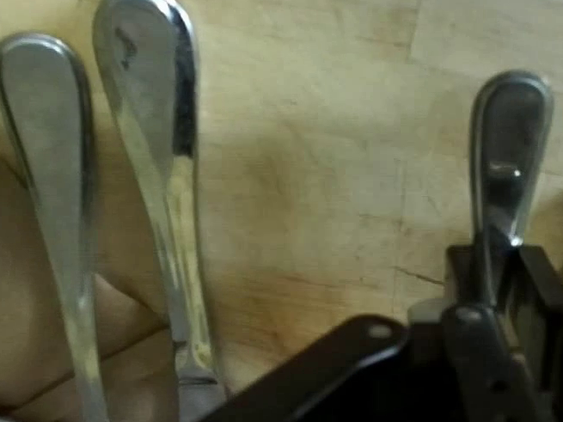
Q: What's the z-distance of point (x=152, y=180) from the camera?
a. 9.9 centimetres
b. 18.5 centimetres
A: b. 18.5 centimetres
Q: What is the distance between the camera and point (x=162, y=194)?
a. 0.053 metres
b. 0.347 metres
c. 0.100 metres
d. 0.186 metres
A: d. 0.186 metres
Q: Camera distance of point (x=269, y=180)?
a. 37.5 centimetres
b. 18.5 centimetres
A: b. 18.5 centimetres
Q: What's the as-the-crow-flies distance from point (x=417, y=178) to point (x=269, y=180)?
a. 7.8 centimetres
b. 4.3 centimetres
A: b. 4.3 centimetres
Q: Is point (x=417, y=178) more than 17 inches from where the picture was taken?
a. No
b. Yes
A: a. No
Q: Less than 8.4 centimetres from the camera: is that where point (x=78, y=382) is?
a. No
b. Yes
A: a. No
